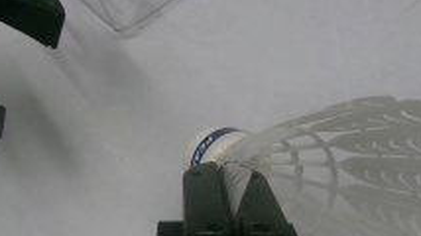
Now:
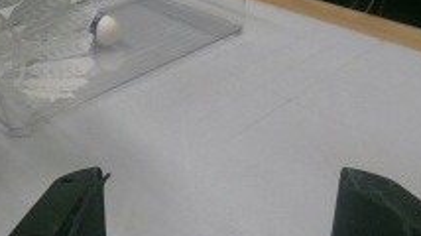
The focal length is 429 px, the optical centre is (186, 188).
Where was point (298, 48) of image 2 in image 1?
out of view
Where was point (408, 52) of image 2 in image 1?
out of view
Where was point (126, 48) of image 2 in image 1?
out of view
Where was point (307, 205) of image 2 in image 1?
out of view
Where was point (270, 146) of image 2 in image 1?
out of view
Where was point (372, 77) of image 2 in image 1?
out of view
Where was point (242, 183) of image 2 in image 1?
out of view
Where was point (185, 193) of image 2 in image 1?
[339, 102]
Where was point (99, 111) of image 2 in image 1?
out of view
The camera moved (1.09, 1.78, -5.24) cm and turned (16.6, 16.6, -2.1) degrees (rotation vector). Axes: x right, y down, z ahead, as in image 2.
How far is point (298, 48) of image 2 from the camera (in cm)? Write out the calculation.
Match in image 1: out of view, so can't triangulate
Depth by eye ≈ 39.0 cm
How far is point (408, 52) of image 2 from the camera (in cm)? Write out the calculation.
Match in image 1: out of view, so can't triangulate
Depth by eye ≈ 38.1 cm
